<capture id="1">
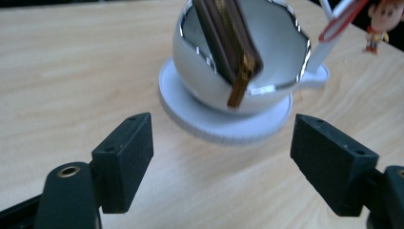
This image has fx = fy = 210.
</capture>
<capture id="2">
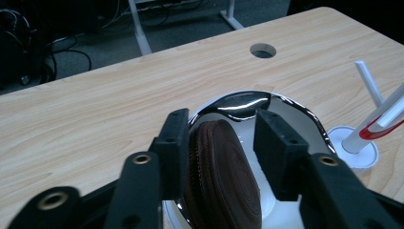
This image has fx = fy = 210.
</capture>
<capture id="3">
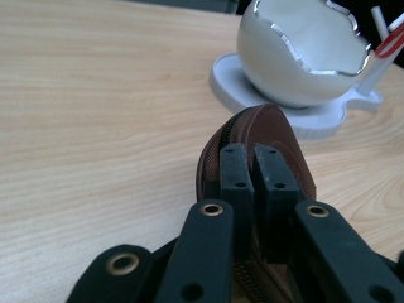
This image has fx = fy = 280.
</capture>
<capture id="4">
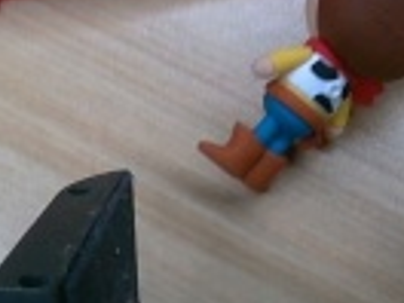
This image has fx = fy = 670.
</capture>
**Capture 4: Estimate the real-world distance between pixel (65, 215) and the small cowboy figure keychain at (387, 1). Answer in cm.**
It's about 5.6 cm.

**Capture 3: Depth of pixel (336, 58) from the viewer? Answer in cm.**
Somewhere near 30.3 cm.

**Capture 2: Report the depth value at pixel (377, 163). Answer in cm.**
Close to 25.0 cm.

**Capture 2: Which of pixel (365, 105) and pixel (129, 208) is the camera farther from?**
It's pixel (365, 105).

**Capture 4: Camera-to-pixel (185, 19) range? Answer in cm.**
Somewhere near 13.0 cm.

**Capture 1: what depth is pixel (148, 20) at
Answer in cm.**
It's about 36.6 cm away.

